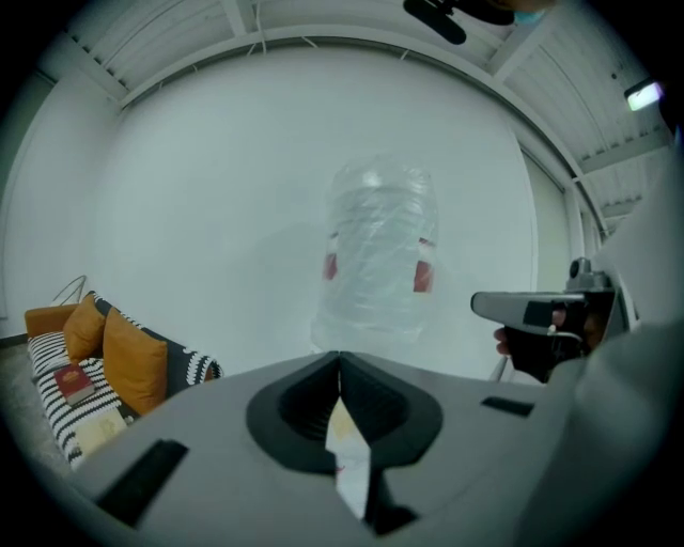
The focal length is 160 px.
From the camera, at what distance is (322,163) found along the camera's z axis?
0.524 meters

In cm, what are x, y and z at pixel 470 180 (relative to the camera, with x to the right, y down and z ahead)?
(59.1, -42.7, 55.9)

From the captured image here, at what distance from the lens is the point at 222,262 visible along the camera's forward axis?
0.501m

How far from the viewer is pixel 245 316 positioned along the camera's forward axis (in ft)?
1.649

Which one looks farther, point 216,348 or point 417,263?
point 216,348

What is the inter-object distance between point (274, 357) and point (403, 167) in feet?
2.151

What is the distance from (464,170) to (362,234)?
726 millimetres

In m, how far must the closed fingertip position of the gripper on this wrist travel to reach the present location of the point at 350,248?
0.196

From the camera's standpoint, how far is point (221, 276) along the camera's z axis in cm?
50.0

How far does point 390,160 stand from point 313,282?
39.8 cm

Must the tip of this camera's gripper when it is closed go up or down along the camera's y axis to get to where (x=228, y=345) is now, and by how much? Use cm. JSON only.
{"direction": "down", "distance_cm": 21.6}

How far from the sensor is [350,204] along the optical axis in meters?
0.280

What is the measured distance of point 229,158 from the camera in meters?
0.502

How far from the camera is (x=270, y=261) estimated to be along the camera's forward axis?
0.512 m

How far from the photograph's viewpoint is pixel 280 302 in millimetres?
511

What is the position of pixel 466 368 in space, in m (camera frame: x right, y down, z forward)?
(0.545, 0.415, 0.538)

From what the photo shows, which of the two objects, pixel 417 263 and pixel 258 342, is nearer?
pixel 417 263

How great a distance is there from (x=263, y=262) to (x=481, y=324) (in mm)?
901

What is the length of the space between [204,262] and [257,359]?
0.408m

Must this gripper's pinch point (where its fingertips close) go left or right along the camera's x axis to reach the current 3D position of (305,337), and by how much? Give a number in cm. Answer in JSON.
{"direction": "left", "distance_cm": 12.9}

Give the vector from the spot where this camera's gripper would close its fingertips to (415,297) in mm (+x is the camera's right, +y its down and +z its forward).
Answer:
(121, -10, 156)

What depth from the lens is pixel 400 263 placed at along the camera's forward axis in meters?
0.259

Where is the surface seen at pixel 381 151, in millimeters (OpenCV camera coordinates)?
(156, -481, 537)

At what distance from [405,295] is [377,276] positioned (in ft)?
0.193
